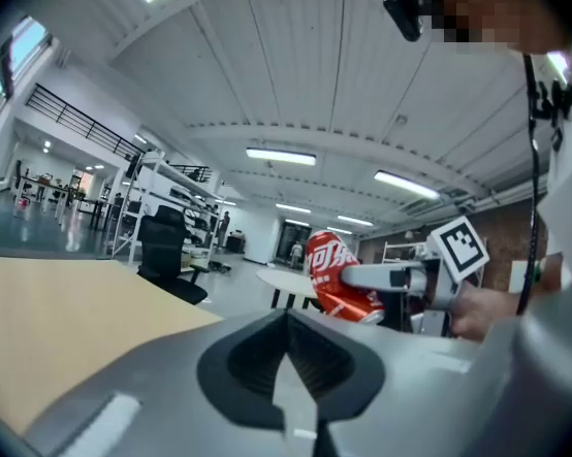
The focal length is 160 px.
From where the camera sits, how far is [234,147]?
274.9 centimetres

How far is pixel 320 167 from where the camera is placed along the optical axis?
2896mm

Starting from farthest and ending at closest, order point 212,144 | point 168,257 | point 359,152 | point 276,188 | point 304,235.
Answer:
1. point 304,235
2. point 276,188
3. point 212,144
4. point 359,152
5. point 168,257

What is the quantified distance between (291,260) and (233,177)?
3382 millimetres

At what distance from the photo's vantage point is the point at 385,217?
4390mm

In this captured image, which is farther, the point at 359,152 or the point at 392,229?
the point at 392,229

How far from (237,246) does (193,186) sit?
301.8 cm

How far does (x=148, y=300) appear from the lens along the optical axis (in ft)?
1.544

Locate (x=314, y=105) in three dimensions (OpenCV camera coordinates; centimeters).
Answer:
(33.5, -142.4, 152.1)

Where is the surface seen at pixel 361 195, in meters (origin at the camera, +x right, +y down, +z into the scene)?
(1.823, -0.803, 3.491)

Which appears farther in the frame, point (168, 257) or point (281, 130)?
point (281, 130)

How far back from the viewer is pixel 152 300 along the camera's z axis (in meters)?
0.485

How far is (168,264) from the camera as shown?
115.0cm

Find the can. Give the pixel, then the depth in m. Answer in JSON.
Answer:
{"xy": [340, 276], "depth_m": 0.165}

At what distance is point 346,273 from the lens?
16.0 centimetres

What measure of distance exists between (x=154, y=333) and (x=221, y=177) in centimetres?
385.0

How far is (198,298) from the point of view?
3.481 feet

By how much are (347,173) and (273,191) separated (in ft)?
7.982
